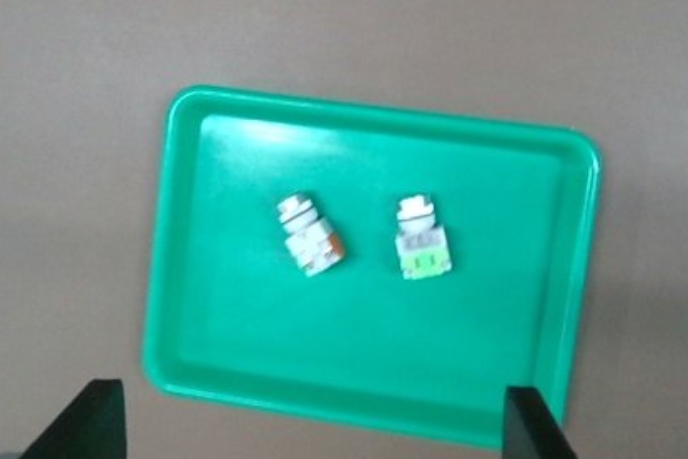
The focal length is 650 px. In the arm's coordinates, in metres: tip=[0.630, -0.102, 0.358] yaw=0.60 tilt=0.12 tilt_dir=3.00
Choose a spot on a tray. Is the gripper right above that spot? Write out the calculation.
Tray: at (218, 348)
Where the gripper would land: (382, 251)
Error right in the image ≈ -0.141 m
Error up in the image ≈ -0.082 m
Image right, in the arm's axes = (cos(yaw), sin(yaw)) = (cos(0.60), sin(0.60)) = (0.825, 0.565)
Image up, in the arm's axes = (-sin(yaw), cos(yaw)) = (-0.565, 0.825)
Move = error right × image right + error up × image up = -0.141 × (0.825, 0.565) + (-0.082) × (-0.565, 0.825) = (-0.070, -0.147) m
Goal = tip + move = (0.630, -0.102) + (-0.070, -0.147) = (0.560, -0.249) m
Length of the move = √((-0.070)² + (-0.147)²) = 0.163 m
Lined up (within 0.02 m)? 0.163 ≥ 0.02, so no
